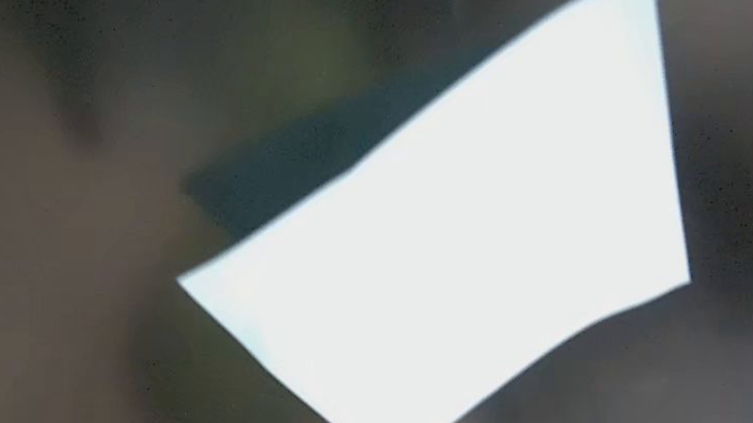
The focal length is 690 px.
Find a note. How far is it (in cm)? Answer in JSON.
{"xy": [457, 232], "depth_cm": 12.5}
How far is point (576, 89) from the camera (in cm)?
10.6
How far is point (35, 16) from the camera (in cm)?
8.9
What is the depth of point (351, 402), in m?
0.161
